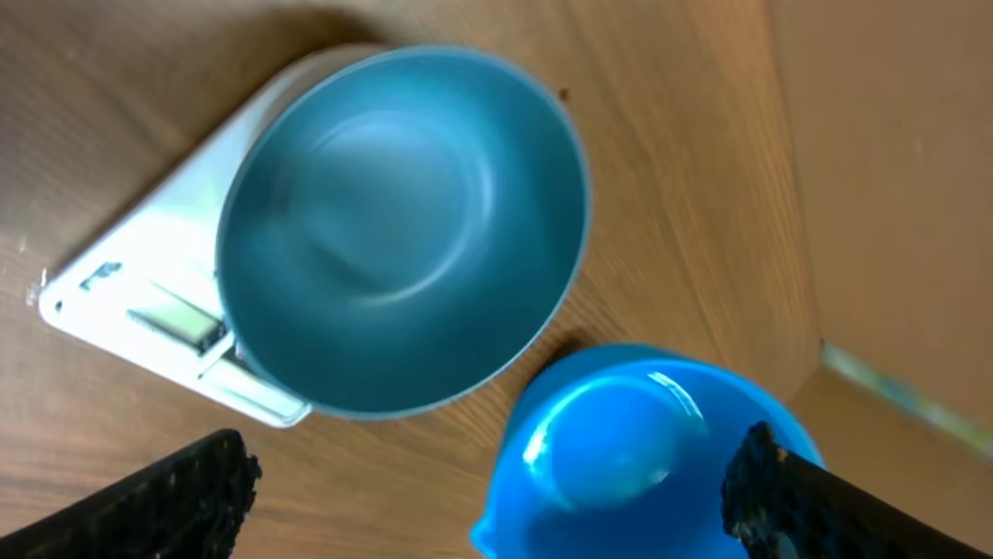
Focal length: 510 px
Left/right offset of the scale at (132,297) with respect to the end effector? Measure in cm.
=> left by 17.3
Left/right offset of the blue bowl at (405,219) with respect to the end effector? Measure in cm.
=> left by 5.0
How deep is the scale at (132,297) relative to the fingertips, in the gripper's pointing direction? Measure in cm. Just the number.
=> 13.8
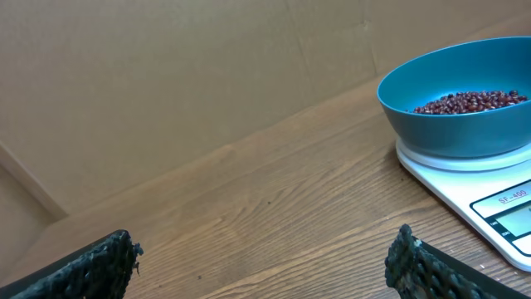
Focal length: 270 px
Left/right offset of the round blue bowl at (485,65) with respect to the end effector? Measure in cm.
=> right by 26.0
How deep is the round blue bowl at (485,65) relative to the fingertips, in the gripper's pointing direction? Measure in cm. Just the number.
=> 25.8
